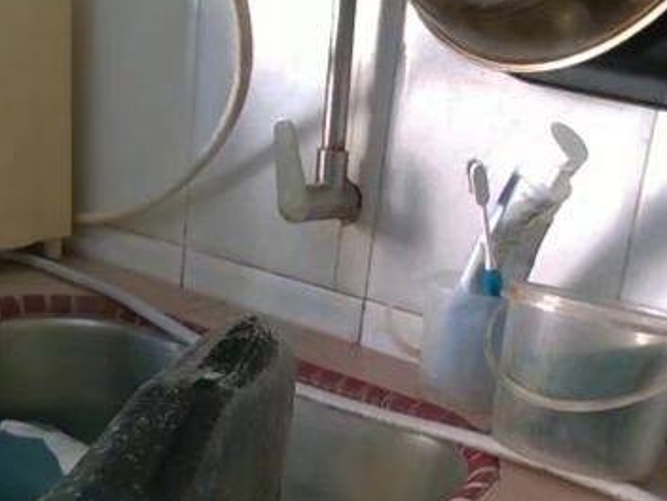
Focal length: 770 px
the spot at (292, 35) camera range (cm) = 60.8
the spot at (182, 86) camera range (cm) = 67.7
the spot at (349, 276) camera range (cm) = 60.3
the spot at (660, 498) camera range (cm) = 38.3
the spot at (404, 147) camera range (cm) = 56.4
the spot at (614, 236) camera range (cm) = 48.0
